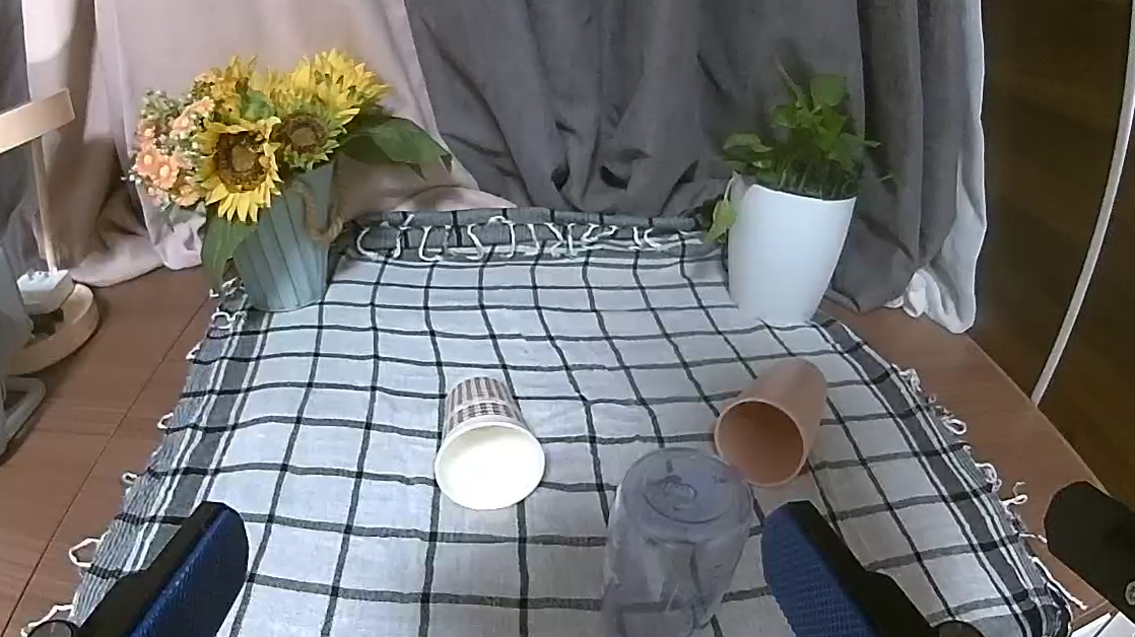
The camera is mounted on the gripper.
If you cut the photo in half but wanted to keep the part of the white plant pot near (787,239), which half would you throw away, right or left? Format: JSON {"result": "left"}
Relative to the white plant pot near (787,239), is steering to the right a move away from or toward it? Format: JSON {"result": "toward"}
